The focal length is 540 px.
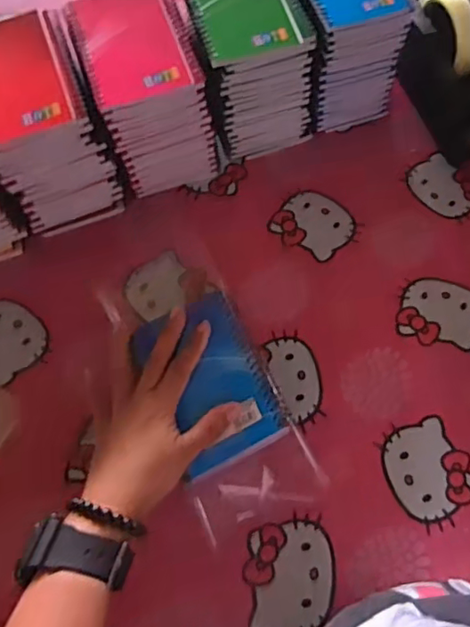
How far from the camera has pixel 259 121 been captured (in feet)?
1.748

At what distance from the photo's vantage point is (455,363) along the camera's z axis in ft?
1.648

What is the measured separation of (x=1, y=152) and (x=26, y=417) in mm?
233

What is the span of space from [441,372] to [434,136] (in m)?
0.269

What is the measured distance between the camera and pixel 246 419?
0.457 meters

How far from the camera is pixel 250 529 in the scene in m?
0.485

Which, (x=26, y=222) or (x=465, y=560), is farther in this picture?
(x=26, y=222)

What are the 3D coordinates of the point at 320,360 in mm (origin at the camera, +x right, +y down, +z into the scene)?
(83, 42, 515)

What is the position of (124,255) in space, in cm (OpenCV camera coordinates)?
(-10.9, -6.3, 56.4)

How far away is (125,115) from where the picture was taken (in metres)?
0.464

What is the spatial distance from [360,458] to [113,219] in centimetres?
34.2

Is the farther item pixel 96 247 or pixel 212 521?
pixel 96 247

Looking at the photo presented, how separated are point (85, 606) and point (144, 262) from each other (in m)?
0.293

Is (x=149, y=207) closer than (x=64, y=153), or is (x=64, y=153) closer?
(x=64, y=153)

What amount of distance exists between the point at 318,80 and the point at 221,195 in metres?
0.160

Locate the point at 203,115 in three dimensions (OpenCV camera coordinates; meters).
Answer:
(-0.030, -0.187, 0.492)

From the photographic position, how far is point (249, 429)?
456 millimetres

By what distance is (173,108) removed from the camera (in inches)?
18.35

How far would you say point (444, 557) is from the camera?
0.462 metres

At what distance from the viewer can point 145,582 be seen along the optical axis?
18.98 inches

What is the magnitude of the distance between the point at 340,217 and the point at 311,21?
19.8 centimetres
